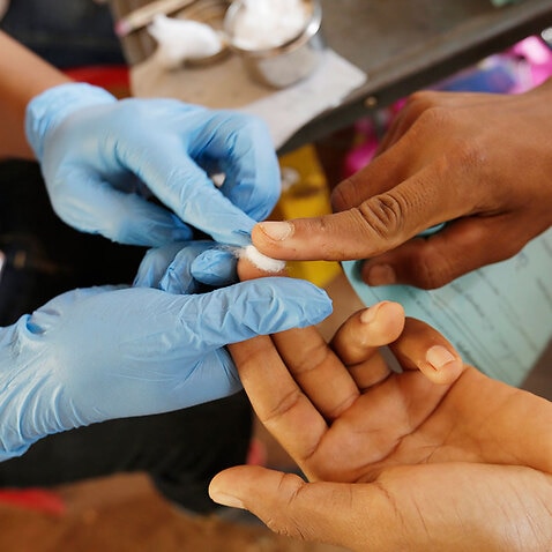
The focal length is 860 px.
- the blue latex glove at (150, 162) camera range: 44.5 cm
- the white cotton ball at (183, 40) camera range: 55.1 cm
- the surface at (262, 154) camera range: 45.3 cm
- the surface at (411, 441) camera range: 41.1 cm
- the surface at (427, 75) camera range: 52.4 cm
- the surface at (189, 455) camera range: 53.1 cm
